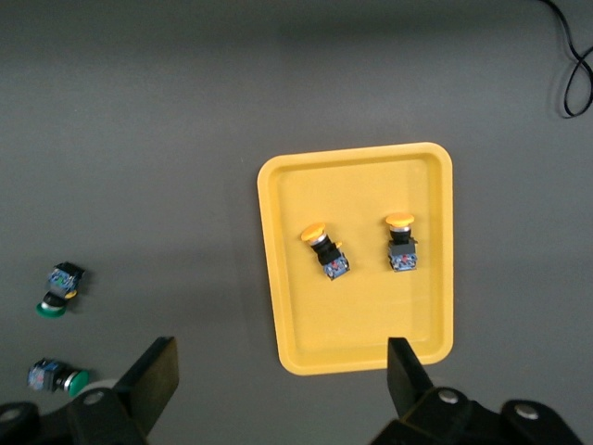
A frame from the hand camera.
If you measured straight from pixel <53, 167> to pixel <41, 381> with a ruler, what would you get (centimetres)? Roughly is fine. Use a full sentence.

From pixel <53, 167> to pixel <41, 381> it is 33 centimetres.

Find the real distance, not the image one, between pixel <193, 39> and pixel <315, 294>. [centimetres] Roughly is fine. Use a full sentence.

Pixel <193, 39> and pixel <315, 294> are 40 centimetres apart.

Pixel <193, 39> and pixel <426, 304>: which of them is farther from the lens? Use a full sentence.

Given pixel <193, 39> and pixel <426, 304>, the farther one from the lens is pixel <426, 304>.

What's the depth of pixel <315, 294> in this frame (centimetres)? Roughly is fine. Use a full sentence.

From the viewpoint of this photo, pixel <315, 294> is 56 centimetres away.

Need depth of pixel <53, 167> from the camera. [centimetres] Roughly is fine. Use a full sentence.

Pixel <53, 167> lies at roughly 52 centimetres from the camera.

